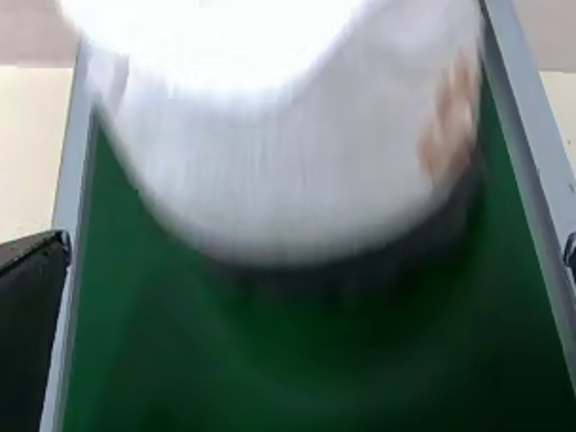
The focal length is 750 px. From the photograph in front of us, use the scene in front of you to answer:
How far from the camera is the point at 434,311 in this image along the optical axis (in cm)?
11.1

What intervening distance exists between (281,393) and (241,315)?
0.014 m

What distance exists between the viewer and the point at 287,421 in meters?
0.108

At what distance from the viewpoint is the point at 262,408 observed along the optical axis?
10.9 centimetres

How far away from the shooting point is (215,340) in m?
0.115

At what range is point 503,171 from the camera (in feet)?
0.407

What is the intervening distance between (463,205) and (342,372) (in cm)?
3.2

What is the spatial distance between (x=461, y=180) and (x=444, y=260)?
0.013 meters

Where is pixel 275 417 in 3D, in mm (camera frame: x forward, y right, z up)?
(109, -2, -29)

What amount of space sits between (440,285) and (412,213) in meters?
0.012

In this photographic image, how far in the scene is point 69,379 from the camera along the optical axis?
4.61 inches

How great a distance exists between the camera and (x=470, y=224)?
0.118 metres

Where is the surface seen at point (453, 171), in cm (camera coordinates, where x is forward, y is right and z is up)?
(11.6, 2.5, 0.7)

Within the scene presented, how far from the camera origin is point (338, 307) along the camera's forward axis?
115 mm
